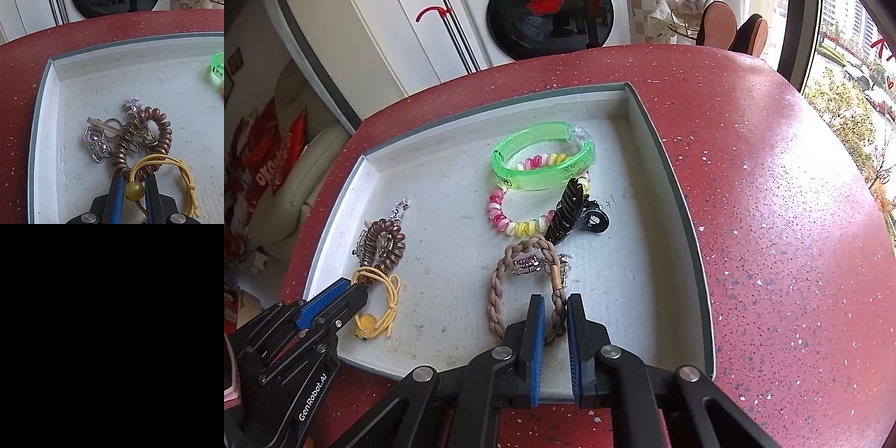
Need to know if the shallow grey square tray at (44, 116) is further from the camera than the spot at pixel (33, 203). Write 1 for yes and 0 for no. 1
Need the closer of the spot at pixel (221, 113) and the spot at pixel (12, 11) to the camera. The spot at pixel (221, 113)
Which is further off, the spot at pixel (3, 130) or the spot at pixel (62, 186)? The spot at pixel (3, 130)
